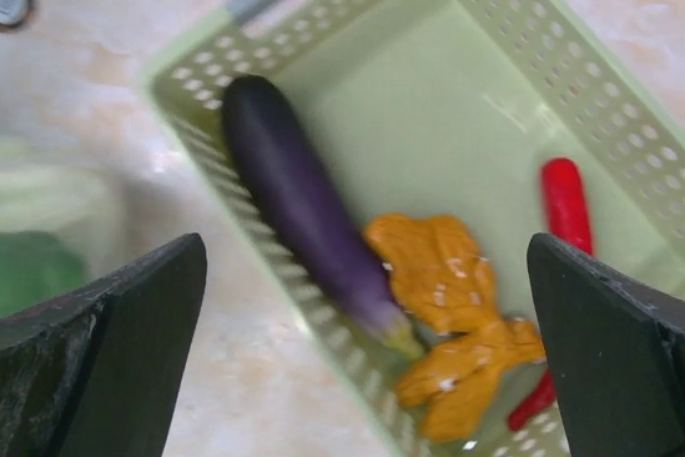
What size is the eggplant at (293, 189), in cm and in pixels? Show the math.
Physical size ≈ 17.8 cm
Edge pixels: (231, 83), (383, 344)
Size in the image = √((383 - 231)² + (344 - 83)²) = 302 px
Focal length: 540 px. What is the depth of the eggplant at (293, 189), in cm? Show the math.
Distance from the camera = focal length · physical size / size in the image = 540 · 17.8 / 302 = 31.8 cm
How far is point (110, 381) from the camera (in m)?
0.09
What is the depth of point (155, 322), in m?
0.11
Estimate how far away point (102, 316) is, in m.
0.09
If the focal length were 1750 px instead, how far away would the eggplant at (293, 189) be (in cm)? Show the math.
Distance from the camera = focal length · physical size / size in the image = 1750 · 17.8 / 302 = 103.1 cm
